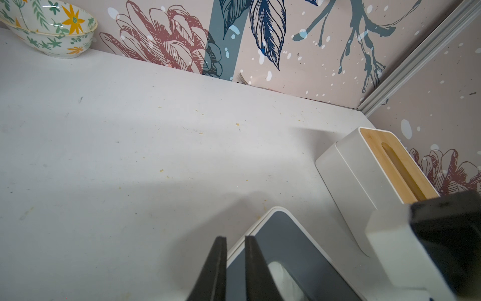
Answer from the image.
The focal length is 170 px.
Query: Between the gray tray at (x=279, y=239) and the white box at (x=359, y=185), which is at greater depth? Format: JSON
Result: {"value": "white box"}
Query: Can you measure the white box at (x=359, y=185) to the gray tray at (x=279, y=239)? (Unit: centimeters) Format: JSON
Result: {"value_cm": 19.1}
